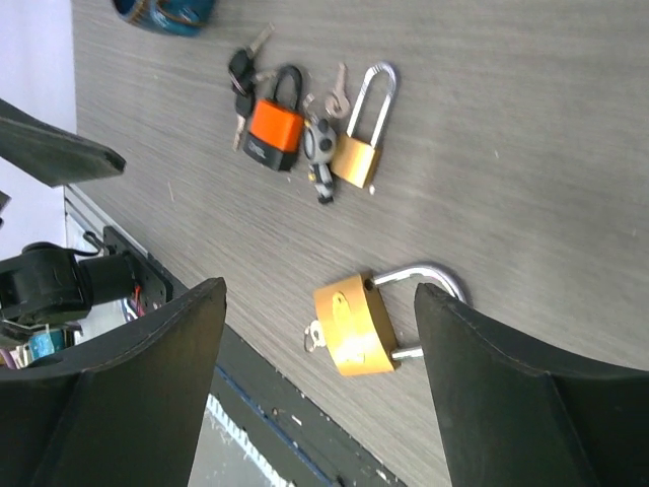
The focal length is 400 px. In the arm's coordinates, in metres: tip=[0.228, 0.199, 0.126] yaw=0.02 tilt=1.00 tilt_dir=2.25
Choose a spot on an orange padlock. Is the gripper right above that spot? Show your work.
Orange padlock: at (274, 136)
Going straight down, the gripper lands at: (453, 254)
Error right in the image ≈ -0.129 m
Error up in the image ≈ 0.073 m
Image right, in the arm's axes = (cos(yaw), sin(yaw)) = (cos(0.02), sin(0.02)) = (1.000, 0.020)
Image up, in the arm's axes = (-sin(yaw), cos(yaw)) = (-0.020, 1.000)
Move = error right × image right + error up × image up = -0.129 × (1.000, 0.020) + 0.073 × (-0.020, 1.000) = (-0.130, 0.070) m
New position = tip + move = (0.228, 0.199) + (-0.130, 0.070) = (0.098, 0.269) m
Distance to move = √((-0.130)² + 0.070²) = 0.148 m
Lined up (within 0.02 m)? 0.148 ≥ 0.02, so no
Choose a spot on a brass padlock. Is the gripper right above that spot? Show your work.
Brass padlock: at (355, 161)
Going straight down, the gripper lands at: (453, 254)
Error right in the image ≈ -0.062 m
Error up in the image ≈ 0.053 m
Image right, in the arm's axes = (cos(yaw), sin(yaw)) = (cos(0.02), sin(0.02)) = (1.000, 0.020)
Image up, in the arm's axes = (-sin(yaw), cos(yaw)) = (-0.020, 1.000)
Move = error right × image right + error up × image up = -0.062 × (1.000, 0.020) + 0.053 × (-0.020, 1.000) = (-0.063, 0.052) m
New position = tip + move = (0.228, 0.199) + (-0.063, 0.052) = (0.165, 0.251) m
Distance to move = √((-0.063)² + 0.052²) = 0.082 m
Lined up (within 0.02 m)? 0.082 ≥ 0.02, so no
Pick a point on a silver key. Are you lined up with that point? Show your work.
Silver key: at (337, 101)
Going straight down, the gripper lands at: (453, 254)
Error right in the image ≈ -0.083 m
Error up in the image ≈ 0.093 m
Image right, in the arm's axes = (cos(yaw), sin(yaw)) = (cos(0.02), sin(0.02)) = (1.000, 0.020)
Image up, in the arm's axes = (-sin(yaw), cos(yaw)) = (-0.020, 1.000)
Move = error right × image right + error up × image up = -0.083 × (1.000, 0.020) + 0.093 × (-0.020, 1.000) = (-0.085, 0.091) m
New position = tip + move = (0.228, 0.199) + (-0.085, 0.091) = (0.143, 0.290) m
Distance to move = √((-0.085)² + 0.091²) = 0.125 m
Lined up (within 0.02 m)? 0.125 ≥ 0.02, so no
